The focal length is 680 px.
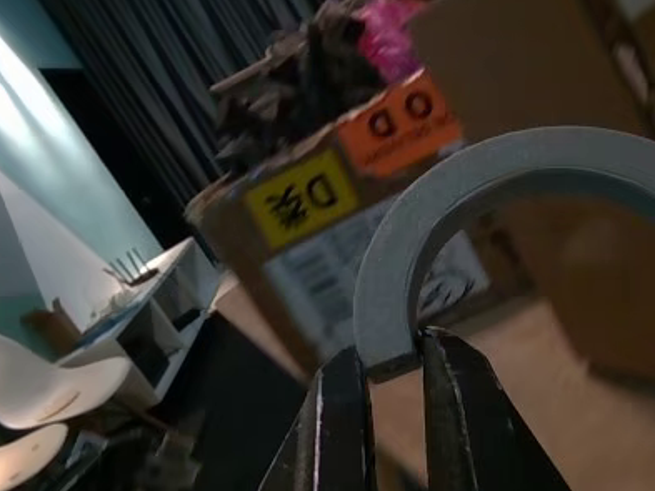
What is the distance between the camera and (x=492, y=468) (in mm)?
72

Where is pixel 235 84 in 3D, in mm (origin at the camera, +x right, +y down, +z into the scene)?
(-80, -143, 600)

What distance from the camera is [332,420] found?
0.272 feet

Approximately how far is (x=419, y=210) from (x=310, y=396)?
3.7 centimetres

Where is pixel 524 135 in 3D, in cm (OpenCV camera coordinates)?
(3.2, -1.8, 11.0)

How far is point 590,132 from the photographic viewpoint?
0.352ft

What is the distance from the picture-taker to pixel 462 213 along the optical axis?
0.358ft

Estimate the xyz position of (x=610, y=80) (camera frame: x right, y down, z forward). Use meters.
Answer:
(0.094, -0.055, 0.222)

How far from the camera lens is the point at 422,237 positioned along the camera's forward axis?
107 mm

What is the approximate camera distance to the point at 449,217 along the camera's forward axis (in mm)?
108

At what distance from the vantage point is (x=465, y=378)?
3.40 inches

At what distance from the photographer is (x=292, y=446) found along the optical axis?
83 millimetres

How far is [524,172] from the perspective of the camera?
0.106 metres
